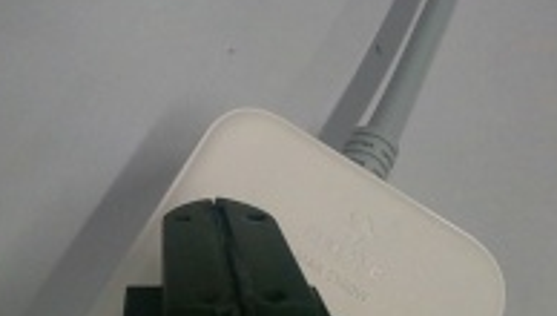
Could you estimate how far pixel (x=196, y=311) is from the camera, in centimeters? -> 7.5
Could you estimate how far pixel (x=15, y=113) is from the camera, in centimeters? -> 14.2
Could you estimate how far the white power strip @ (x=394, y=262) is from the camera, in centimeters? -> 12.9
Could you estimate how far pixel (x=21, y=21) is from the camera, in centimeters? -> 15.3
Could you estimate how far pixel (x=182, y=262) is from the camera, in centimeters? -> 8.4
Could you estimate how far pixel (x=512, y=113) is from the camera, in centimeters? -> 19.8
